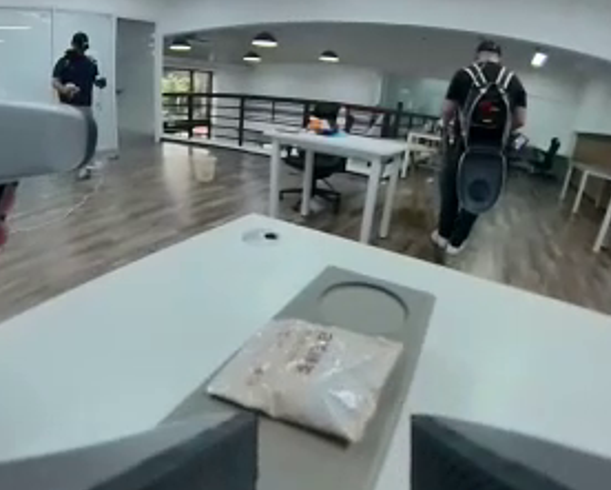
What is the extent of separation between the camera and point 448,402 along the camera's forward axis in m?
0.267

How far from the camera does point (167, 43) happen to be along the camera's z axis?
5.373 m

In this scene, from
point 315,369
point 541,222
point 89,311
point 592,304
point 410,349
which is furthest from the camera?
point 541,222

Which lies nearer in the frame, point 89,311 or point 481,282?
point 89,311

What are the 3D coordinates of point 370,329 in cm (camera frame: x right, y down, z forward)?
(5.0, 6.6, 25.2)

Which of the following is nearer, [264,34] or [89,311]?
[89,311]

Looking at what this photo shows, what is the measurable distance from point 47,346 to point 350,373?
0.304m

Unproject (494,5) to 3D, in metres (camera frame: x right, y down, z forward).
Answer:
(2.135, -2.808, 3.053)

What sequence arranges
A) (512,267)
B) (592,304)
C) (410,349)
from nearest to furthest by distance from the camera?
(410,349) → (592,304) → (512,267)

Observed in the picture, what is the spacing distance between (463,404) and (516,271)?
7.982ft

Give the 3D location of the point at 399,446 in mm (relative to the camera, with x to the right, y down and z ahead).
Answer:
(71, 156, 228)

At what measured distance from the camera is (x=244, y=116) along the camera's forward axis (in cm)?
544.4

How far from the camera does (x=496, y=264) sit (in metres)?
2.295

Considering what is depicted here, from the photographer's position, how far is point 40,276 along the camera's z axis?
5.703 ft

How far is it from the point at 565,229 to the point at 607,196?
179.0cm

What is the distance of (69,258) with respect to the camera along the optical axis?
6.406 feet

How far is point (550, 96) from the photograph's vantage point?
4.592 m

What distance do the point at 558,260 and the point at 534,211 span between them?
164.8 cm

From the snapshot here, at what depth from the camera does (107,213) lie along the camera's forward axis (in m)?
2.681

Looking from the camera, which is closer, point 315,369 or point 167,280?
point 315,369

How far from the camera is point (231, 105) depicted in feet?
17.627

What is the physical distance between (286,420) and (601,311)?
2.575 metres

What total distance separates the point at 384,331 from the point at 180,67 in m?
6.598
